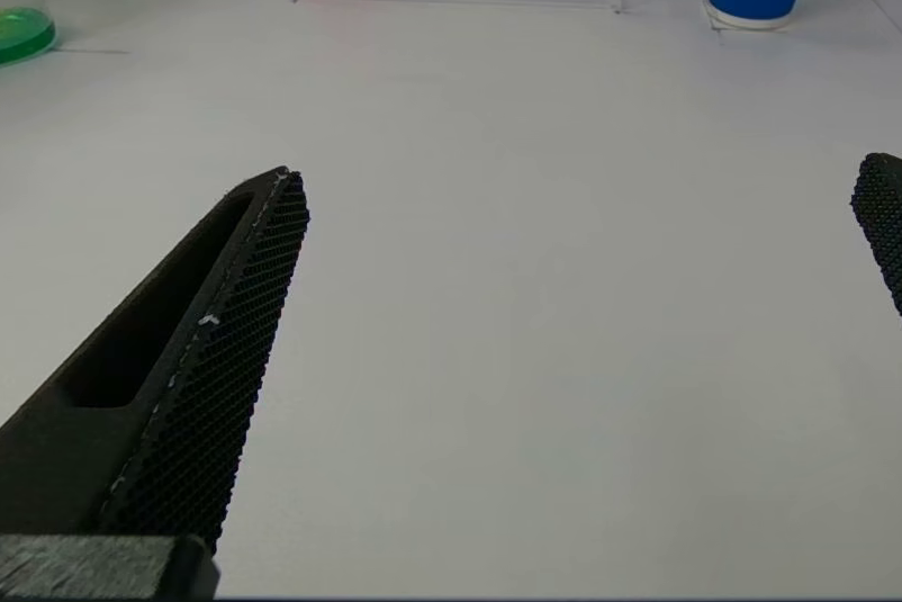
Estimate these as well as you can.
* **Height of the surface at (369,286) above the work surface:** 0.0cm.
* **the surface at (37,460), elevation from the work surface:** 14.9cm.
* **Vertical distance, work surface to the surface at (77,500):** 15.0cm.
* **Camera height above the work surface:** 21.2cm.
